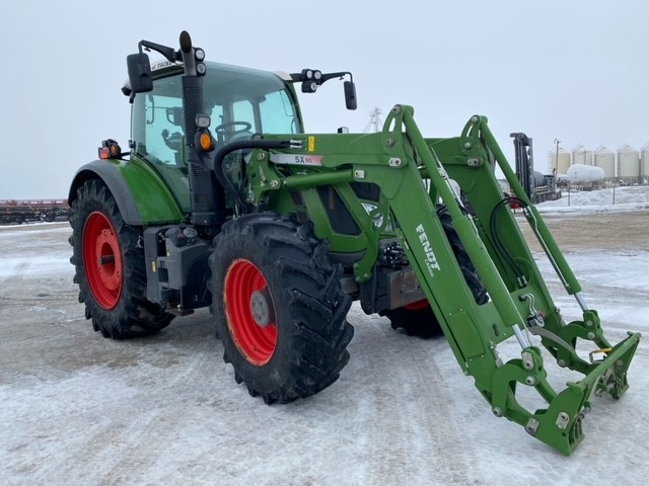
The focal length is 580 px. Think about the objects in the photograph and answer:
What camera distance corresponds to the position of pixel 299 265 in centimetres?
352

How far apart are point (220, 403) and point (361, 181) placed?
5.72 feet

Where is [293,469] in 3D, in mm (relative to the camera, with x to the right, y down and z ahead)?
(-156, 1145, 2916)

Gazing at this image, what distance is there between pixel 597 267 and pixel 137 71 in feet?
24.6

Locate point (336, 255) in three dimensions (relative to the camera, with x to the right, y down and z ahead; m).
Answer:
(0.09, 0.10, 4.36)

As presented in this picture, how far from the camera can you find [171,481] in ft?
9.33

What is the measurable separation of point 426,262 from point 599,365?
1.14 meters

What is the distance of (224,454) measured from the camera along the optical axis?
3.11 meters

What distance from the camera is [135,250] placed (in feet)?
16.8

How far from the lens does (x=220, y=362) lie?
470cm

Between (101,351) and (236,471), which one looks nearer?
(236,471)

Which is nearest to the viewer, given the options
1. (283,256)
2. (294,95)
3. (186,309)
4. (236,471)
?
(236,471)

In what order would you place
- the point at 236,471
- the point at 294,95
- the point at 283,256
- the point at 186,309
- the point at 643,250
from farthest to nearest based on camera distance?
the point at 643,250 > the point at 294,95 > the point at 186,309 > the point at 283,256 > the point at 236,471

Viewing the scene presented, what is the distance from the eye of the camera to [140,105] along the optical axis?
544 centimetres

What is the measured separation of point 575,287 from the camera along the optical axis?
3.89 meters

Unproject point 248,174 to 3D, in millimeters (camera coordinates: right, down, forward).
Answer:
(-590, -535, 4512)

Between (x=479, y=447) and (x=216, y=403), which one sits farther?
(x=216, y=403)

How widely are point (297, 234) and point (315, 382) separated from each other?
3.04 feet

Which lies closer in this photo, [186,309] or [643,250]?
[186,309]

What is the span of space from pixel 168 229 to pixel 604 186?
5627 cm

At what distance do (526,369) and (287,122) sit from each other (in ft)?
11.3

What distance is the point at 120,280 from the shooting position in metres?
5.39

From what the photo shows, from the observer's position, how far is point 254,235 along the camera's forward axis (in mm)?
3744
